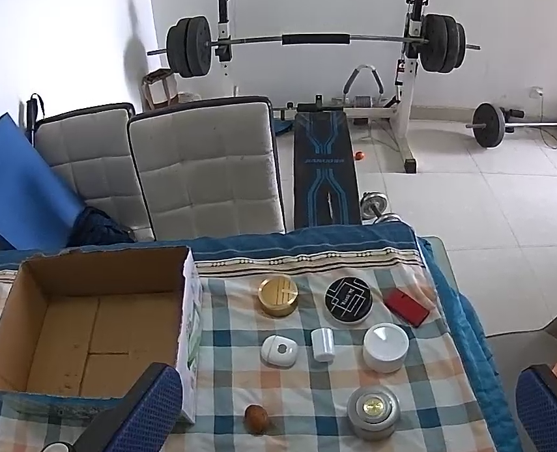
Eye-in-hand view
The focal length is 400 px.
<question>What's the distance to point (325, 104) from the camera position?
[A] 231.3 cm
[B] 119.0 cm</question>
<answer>A</answer>
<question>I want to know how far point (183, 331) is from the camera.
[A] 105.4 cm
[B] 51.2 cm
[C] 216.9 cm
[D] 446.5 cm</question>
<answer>B</answer>
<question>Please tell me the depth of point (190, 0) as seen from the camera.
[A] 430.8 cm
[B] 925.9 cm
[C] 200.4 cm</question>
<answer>C</answer>
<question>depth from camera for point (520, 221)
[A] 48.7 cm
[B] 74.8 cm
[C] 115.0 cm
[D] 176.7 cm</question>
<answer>D</answer>
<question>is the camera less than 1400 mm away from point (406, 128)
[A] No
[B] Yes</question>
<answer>A</answer>
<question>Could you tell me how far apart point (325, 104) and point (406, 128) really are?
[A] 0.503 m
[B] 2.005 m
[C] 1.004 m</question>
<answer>A</answer>
